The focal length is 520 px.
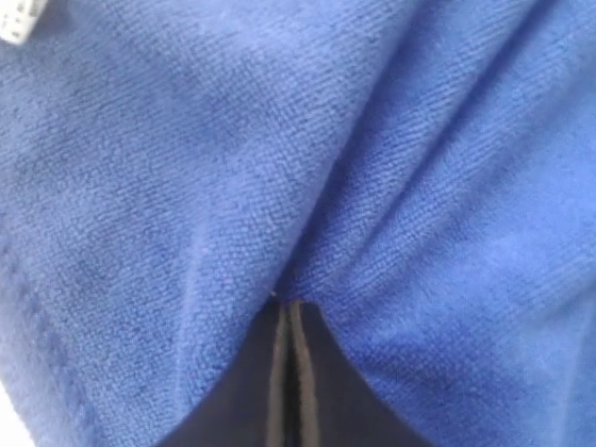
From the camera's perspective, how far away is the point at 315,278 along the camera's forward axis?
0.119 meters

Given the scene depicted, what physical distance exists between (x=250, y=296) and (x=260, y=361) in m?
0.023

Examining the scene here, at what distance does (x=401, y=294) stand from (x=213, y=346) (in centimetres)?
4.5

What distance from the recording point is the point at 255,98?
0.111 m

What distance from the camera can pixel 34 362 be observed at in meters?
0.120

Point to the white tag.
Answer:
(16, 3)

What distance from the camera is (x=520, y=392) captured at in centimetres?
12.6

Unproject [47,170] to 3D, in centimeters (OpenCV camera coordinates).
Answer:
(-5.7, -1.2, 11.8)

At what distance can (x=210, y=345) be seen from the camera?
112mm

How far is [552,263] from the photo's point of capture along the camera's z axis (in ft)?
0.410

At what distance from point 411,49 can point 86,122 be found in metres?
0.076

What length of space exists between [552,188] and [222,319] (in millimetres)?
85

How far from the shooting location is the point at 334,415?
0.075m

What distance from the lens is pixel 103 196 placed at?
0.389ft

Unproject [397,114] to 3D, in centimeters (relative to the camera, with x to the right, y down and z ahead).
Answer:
(2.3, -2.5, 12.0)
